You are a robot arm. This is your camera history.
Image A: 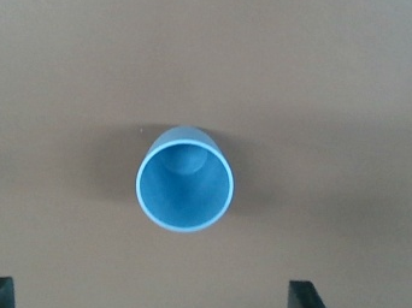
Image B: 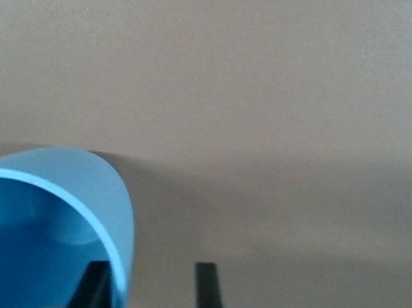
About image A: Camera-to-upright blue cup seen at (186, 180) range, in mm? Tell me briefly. Roughly 479 millimetres.
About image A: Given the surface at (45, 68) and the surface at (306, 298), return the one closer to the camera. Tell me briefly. I'd say the surface at (306, 298).
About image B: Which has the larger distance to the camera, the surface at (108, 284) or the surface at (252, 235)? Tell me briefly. The surface at (252, 235).
